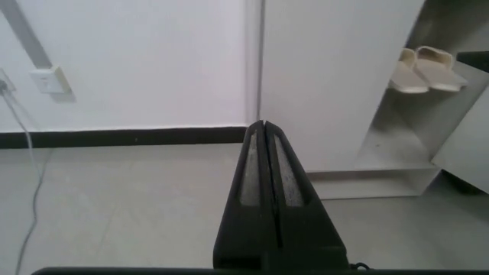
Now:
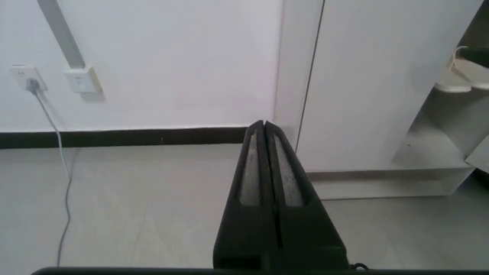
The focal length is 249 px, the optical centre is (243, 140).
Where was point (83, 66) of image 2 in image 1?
[50, 67]
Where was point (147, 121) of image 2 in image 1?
[118, 121]
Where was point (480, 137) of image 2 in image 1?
[444, 138]
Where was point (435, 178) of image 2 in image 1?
[407, 178]
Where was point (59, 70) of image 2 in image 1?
[25, 70]
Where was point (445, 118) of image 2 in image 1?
[414, 118]
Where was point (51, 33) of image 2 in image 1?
[13, 33]
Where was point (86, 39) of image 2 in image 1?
[50, 39]
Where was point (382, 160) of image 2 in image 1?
[346, 160]
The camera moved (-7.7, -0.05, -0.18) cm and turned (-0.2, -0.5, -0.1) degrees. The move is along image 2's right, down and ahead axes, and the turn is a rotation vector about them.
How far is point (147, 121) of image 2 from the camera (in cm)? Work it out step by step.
In image 1: (118, 121)
Lens distortion: small
Corrected for the turn = (118, 121) rotated by (0.2, 0.5, 0.1) degrees = (121, 120)
Parallax in x = 121 - 147 = -26 px
Pixels from centre = 121 - 243 = -122 px
Depth = (focal length * move right - pixels from centre * move ahead) / parallax = (249 * (-7.7) - (-122) * (-0.18)) / (-26) = (-1917.3 - 21.96) / (-26) = -1939.26 / (-26) = 74.6 cm
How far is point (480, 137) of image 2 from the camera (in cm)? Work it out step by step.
In image 1: (444, 138)
Lens distortion: too large to triangulate
Depth by eye ≈ 56.1 cm
